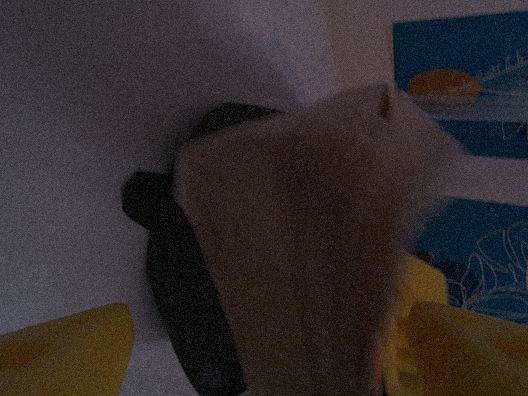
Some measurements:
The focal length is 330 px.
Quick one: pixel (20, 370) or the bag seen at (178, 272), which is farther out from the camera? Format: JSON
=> {"estimate": "bag seen at (178, 272)"}
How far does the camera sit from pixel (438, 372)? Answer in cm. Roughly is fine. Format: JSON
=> {"estimate_cm": 8}
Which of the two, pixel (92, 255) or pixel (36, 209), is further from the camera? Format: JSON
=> {"estimate": "pixel (92, 255)"}
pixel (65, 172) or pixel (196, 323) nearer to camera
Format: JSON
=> {"estimate": "pixel (65, 172)"}
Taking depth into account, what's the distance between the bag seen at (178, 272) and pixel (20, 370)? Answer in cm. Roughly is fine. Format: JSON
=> {"estimate_cm": 21}
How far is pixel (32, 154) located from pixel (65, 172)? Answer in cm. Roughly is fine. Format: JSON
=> {"estimate_cm": 2}
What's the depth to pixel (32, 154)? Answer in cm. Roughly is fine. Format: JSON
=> {"estimate_cm": 19}
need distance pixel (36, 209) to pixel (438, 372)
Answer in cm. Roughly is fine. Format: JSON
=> {"estimate_cm": 22}
